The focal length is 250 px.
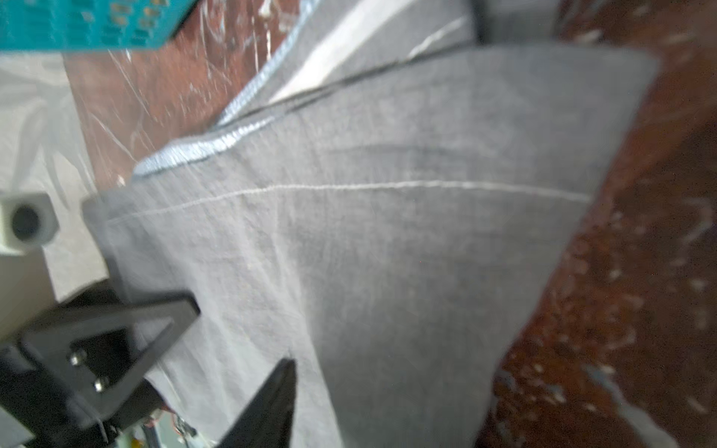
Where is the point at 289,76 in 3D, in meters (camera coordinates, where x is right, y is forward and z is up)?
(-0.024, 0.097, 0.053)

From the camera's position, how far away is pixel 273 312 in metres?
0.121

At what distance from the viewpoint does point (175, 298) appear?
6.33 inches

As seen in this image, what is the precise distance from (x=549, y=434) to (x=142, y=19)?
24.8 centimetres

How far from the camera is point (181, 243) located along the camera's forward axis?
16.3cm

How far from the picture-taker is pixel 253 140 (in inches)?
4.35

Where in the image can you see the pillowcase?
(388,232)

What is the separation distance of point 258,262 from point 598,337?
0.389ft

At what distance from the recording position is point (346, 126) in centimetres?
7.6

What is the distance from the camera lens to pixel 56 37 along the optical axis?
0.127 meters

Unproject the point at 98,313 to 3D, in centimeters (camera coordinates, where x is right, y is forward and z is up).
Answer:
(-15.0, 14.8, -4.9)

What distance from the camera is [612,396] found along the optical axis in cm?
6.2

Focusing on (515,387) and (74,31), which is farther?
(74,31)

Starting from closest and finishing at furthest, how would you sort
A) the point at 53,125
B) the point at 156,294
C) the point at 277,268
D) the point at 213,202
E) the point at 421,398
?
the point at 421,398 → the point at 277,268 → the point at 213,202 → the point at 156,294 → the point at 53,125

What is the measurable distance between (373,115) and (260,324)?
0.108 metres

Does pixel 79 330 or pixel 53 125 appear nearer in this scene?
pixel 79 330

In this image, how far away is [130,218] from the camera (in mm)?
199

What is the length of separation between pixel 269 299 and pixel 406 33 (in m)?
0.110
